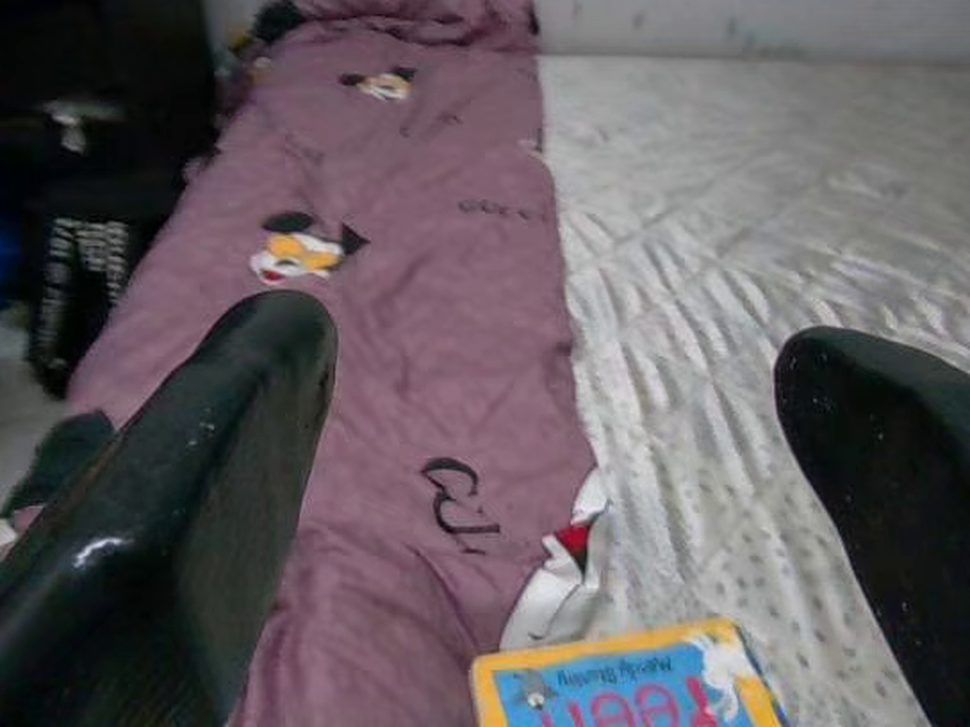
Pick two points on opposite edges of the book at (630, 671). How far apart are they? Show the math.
Physical size ≈ 16.4 cm
Opposite edges: (471, 671), (758, 671)
Size in the image = 758 − 471 = 287 px
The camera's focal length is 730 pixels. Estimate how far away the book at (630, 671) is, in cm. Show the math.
Depth = focal length × physical size ÷ size in the image = 730 × 16.4 ÷ 287 = 41.7 cm
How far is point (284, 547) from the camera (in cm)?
8.7
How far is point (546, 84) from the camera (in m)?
1.223
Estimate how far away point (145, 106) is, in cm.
105.4
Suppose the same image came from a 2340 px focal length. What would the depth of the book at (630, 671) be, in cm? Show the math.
Depth = focal length × physical size ÷ size in the image = 2340 × 16.4 ÷ 287 = 133.7 cm
